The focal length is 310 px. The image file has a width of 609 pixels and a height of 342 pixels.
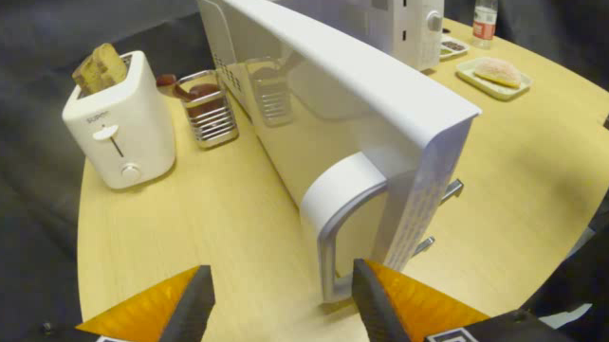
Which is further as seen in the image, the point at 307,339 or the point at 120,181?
the point at 120,181

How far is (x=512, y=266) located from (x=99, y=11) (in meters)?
0.93

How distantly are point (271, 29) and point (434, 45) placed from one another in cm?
49.6

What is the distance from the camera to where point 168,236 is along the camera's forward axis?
373mm

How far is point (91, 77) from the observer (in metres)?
0.35

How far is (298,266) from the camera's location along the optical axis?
0.33 meters

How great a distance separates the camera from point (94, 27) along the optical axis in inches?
19.92

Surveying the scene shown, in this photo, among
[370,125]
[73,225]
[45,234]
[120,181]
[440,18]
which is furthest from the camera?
[73,225]

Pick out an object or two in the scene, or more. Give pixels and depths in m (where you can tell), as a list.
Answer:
- wooden table (202, 238): 0.371 m
- door handle (340, 209): 0.141 m
- bottle (485, 12): 0.600 m
- toaster (121, 119): 0.354 m
- food (498, 70): 0.532 m
- wire holder (207, 110)

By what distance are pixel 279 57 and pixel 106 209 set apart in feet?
1.30

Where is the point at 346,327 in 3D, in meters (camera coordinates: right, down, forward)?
(0.047, 0.184, 0.274)

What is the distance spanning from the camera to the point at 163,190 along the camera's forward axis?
43.7 centimetres

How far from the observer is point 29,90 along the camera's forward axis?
495mm

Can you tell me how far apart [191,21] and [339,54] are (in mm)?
661

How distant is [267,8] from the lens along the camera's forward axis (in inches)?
9.75

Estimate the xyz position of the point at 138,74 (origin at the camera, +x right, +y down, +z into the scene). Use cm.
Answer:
(-24.7, -15.9, 37.9)

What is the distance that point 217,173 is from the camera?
45.7 cm

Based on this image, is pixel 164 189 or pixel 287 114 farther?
pixel 164 189
